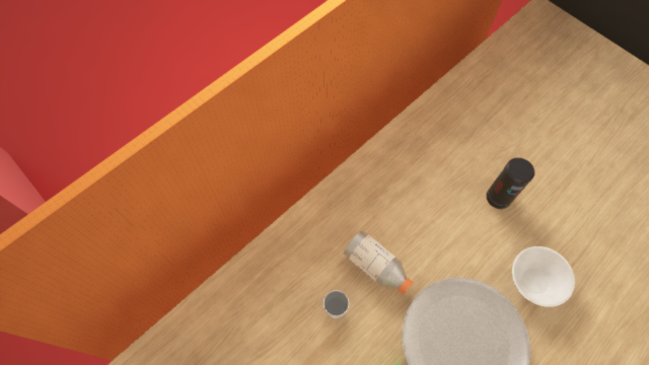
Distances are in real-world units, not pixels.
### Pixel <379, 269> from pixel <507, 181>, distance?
28.9 cm

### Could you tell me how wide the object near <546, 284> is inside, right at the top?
10.7 cm

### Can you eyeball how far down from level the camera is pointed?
65°

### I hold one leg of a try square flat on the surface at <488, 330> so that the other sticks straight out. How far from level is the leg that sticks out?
90°

